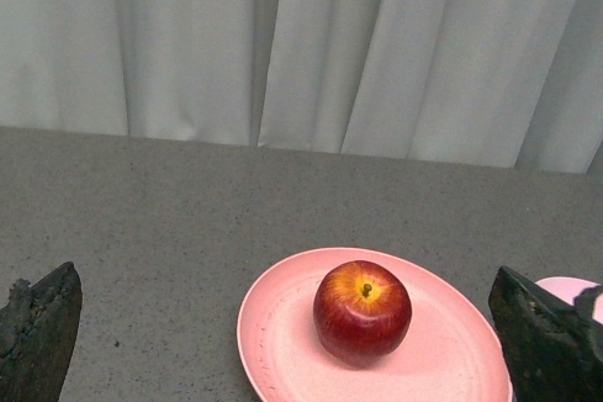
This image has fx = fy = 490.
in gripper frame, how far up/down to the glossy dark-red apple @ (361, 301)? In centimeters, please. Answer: 20.3cm down
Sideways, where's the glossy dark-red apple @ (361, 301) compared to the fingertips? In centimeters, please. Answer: 8.9cm to the right
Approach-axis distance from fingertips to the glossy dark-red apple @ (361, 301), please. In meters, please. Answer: 0.214m
